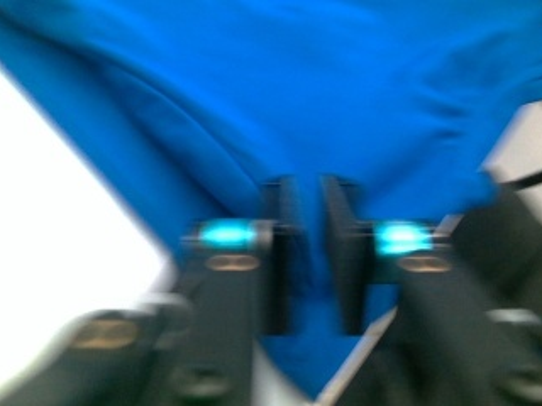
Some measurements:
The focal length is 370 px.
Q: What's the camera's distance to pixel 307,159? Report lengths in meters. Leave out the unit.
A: 0.157
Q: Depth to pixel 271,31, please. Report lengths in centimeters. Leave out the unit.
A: 18.1
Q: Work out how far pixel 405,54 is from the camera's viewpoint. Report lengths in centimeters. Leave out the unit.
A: 19.6
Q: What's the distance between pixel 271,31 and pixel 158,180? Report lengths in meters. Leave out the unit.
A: 0.097
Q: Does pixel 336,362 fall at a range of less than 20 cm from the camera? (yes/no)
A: yes
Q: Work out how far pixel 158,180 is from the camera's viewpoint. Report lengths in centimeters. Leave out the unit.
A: 14.0
